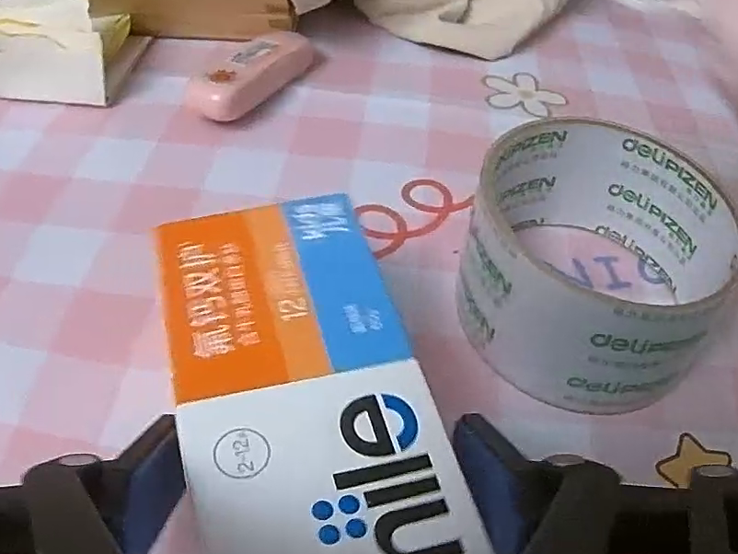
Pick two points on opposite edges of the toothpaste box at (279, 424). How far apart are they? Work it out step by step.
Actual span ≈ 4.9 cm
Opposite edges: (179, 443), (431, 398)
Span in the image = √((431 − 179)² + (443 − 398)²) = 256 px
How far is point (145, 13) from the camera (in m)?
0.304
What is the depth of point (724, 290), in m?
0.158
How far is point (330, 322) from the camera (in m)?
0.146
